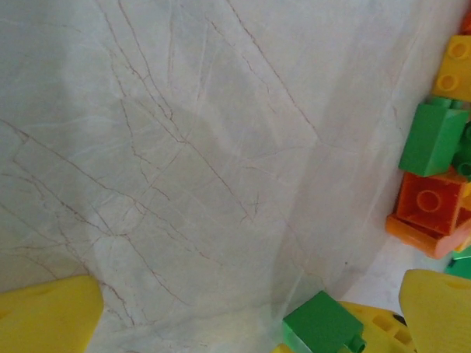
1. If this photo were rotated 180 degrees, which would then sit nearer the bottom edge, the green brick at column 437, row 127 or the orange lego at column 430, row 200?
The green brick.
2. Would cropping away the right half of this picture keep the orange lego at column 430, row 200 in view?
No.
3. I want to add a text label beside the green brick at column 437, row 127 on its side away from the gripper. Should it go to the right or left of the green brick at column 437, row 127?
Right.
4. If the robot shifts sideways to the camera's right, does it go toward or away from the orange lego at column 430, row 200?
Toward.
